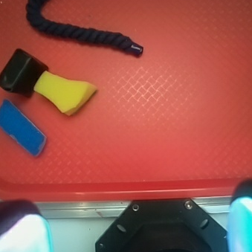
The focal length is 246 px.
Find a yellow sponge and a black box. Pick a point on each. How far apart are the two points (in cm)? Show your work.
Yellow sponge: at (65, 91), depth ≈ 27.3 cm
Black box: at (22, 71), depth ≈ 26.0 cm
Difference in the image plane ≈ 4.9 cm
Depth difference = 27.3 - 26.0 = 1.3 cm
Distance = √(difference in the image plane² + depth difference²) = √(4.9² + 1.3²) = 5.1 cm
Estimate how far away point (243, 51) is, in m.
0.309
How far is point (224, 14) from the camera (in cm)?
31.2
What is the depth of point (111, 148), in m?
0.295
